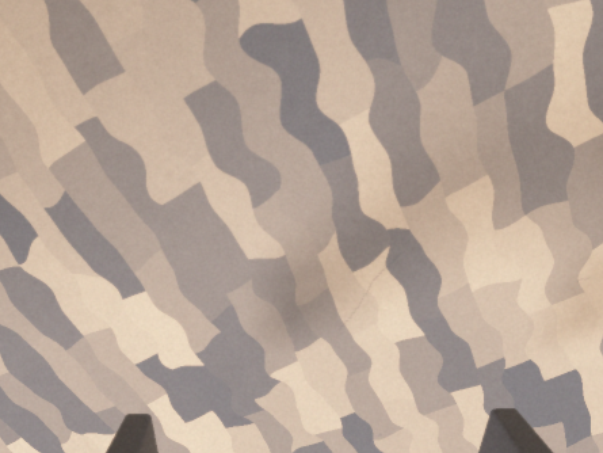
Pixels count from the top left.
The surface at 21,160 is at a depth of 95 mm.
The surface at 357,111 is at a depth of 96 mm.
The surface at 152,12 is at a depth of 87 mm.
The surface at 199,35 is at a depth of 89 mm.
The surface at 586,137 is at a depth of 102 mm.
